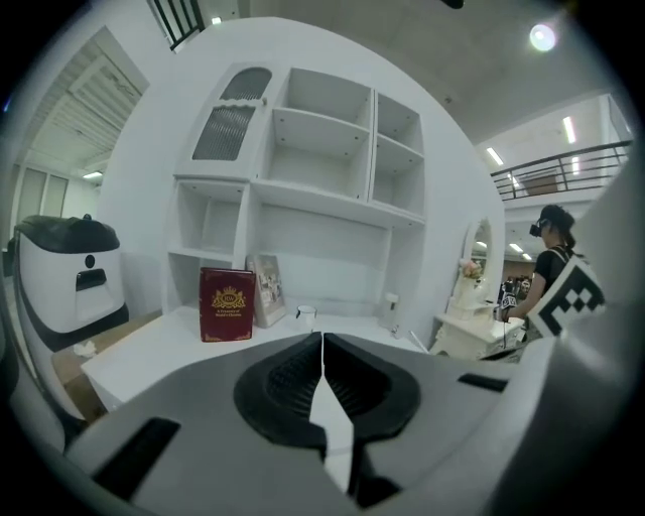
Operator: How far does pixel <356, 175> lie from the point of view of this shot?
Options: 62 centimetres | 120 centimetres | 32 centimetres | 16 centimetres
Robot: 62 centimetres
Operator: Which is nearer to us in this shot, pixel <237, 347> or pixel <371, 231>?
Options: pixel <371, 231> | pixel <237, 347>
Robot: pixel <237, 347>
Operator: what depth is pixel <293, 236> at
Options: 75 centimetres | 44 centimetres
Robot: 75 centimetres
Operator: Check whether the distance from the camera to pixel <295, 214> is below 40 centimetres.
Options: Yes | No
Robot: No
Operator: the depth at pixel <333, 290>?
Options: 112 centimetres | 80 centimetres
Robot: 80 centimetres
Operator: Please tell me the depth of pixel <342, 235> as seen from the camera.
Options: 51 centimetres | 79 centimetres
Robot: 79 centimetres
